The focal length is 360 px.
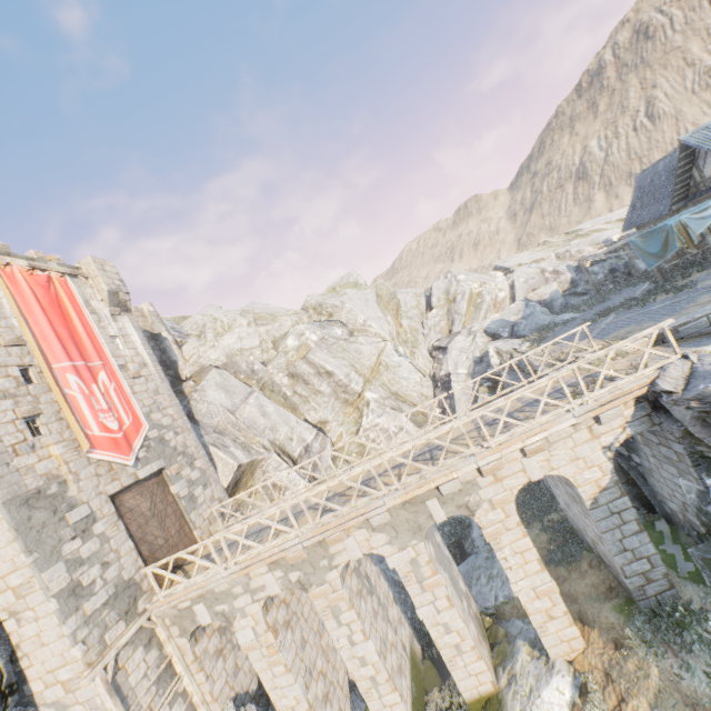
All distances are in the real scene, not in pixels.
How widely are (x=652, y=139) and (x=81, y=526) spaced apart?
3666 inches

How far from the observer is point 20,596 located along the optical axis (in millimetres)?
10047

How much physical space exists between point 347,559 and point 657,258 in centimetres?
2037

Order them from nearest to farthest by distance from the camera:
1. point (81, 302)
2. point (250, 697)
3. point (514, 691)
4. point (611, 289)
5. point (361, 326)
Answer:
point (514, 691), point (250, 697), point (81, 302), point (611, 289), point (361, 326)

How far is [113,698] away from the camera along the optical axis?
1001 centimetres

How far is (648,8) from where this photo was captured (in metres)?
78.1

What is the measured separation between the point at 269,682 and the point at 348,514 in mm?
6756

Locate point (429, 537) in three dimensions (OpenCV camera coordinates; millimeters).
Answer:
(2632, 6471, 12664)

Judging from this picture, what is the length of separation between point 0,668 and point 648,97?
349ft

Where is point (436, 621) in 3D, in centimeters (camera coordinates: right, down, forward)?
(253, 837, 1118)

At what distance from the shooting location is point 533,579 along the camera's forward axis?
10719mm

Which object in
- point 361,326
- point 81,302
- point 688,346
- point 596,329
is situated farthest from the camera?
point 361,326

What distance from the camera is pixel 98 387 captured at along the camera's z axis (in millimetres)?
14445

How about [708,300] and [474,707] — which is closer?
[474,707]

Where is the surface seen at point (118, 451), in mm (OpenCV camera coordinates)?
(-9257, 3751, 13875)

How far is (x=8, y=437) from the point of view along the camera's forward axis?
430 inches

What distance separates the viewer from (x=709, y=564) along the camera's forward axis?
9516mm

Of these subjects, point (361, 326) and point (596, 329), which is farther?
point (361, 326)

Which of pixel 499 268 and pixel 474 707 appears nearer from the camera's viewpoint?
pixel 474 707

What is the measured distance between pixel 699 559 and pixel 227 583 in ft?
45.7

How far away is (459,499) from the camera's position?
1084 cm

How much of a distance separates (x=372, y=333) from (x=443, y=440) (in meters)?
18.3

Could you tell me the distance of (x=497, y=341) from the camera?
985 inches
